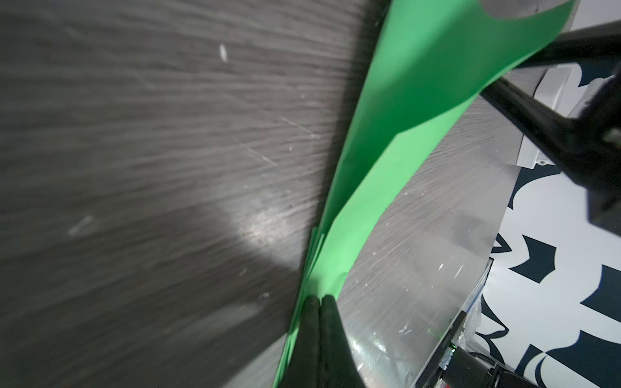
The range from the camera to the point at <519, 110> is 0.12 m.
The distance between the camera and the point at <236, 340> comes out to 0.07 m.
The range from the camera to the point at <317, 253> is 0.09 m.
